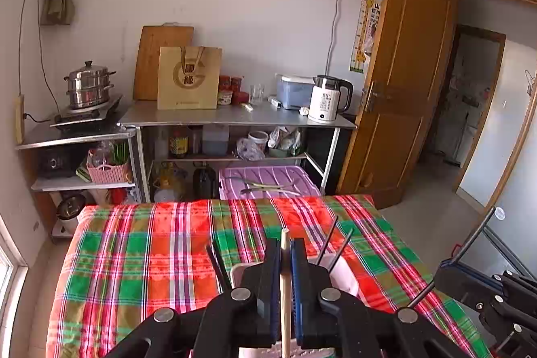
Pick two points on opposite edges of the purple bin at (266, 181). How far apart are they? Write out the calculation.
Real size ≈ 53.7 cm
Opposite edges: (219, 183), (311, 181)
Apparent size = √((311 - 219)² + (183 - 181)²) = 92 px
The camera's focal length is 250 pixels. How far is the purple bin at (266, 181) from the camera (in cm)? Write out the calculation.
Distance = focal length · real size / apparent size = 250 · 53.7 / 92 = 145.9 cm
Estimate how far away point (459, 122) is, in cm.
313.4
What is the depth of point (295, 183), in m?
1.450
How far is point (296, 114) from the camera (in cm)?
132.2
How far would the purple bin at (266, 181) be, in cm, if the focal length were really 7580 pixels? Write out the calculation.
Distance = focal length · real size / apparent size = 7580 · 53.7 / 92 = 4424.4 cm
